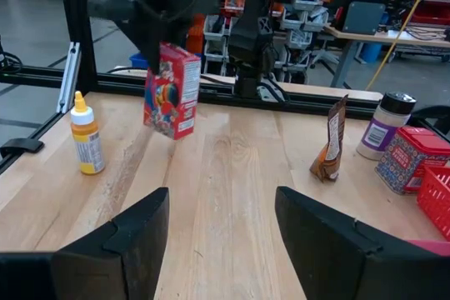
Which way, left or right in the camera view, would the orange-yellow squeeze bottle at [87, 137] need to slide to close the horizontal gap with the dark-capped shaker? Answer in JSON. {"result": "right"}
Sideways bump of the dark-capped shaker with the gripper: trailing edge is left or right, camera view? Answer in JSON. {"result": "left"}
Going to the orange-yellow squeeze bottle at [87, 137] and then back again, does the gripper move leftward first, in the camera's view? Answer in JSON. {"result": "yes"}
